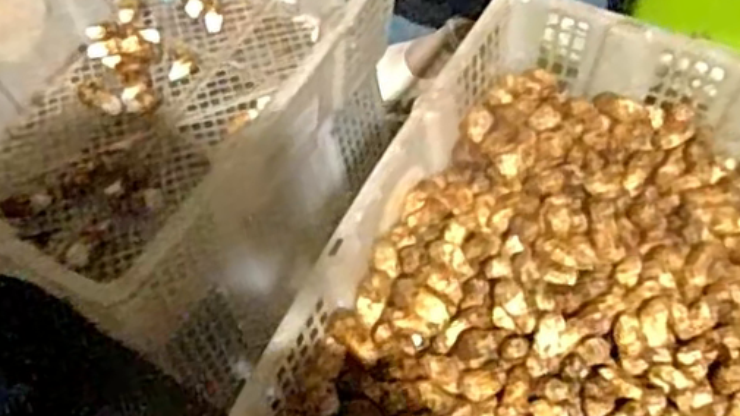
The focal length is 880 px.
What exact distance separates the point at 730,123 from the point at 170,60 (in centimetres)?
55.8

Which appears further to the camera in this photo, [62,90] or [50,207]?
[62,90]

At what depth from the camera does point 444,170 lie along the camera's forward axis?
2.416ft

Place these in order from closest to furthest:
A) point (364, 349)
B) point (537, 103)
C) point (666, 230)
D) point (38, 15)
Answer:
point (364, 349) < point (666, 230) < point (537, 103) < point (38, 15)

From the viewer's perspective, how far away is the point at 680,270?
0.669 meters

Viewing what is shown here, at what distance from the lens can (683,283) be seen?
0.659 meters

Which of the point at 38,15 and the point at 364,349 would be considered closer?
the point at 364,349

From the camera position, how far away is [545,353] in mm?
605

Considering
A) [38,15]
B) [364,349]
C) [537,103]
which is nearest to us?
[364,349]

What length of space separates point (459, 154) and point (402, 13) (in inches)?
18.03

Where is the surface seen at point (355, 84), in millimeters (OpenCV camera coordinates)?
(-15, -128, 919)

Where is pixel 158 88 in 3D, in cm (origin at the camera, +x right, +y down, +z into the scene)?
(-21.7, -12.3, 91.7)

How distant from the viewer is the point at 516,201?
2.316ft

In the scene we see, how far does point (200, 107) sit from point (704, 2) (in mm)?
575

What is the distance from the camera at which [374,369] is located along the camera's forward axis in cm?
62.3

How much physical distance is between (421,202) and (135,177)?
303mm

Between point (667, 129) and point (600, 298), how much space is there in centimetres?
20.1

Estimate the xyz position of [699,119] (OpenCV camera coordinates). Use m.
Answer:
(0.283, -0.076, 0.755)

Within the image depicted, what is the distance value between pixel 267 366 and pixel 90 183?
359mm

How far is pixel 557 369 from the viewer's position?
0.614 meters

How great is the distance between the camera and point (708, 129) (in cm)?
74.8

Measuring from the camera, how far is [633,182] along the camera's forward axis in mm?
774

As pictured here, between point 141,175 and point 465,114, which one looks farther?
point 141,175
